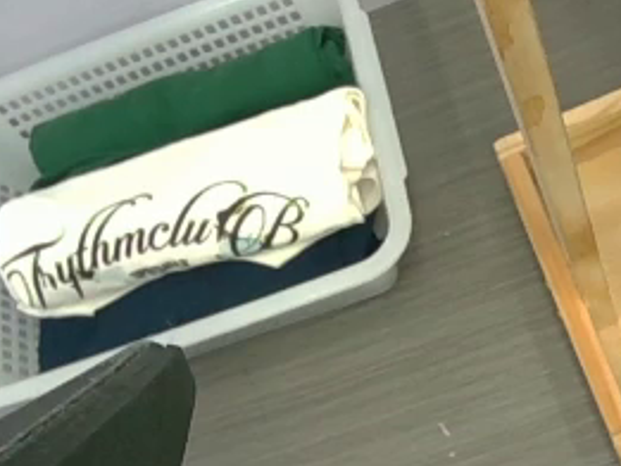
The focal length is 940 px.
How far do you reckon the point at (117, 276) is from the point at (82, 326)? In inches, please.
2.2 inches
Estimate the camera's range to the point at (519, 70). In inches, please.
14.0 inches
Distance from the point at (517, 438) to the point at (143, 162)? In inches, please.
12.5 inches
Find out if the point at (86, 298) is farther than 10 inches from the camera
Reply YES or NO.
YES
Out of the point at (201, 398) and the point at (517, 438), which one is the farther away?
the point at (201, 398)
Give me the direct distance from the point at (86, 298) to the point at (201, 398). In inches, please.
4.2 inches
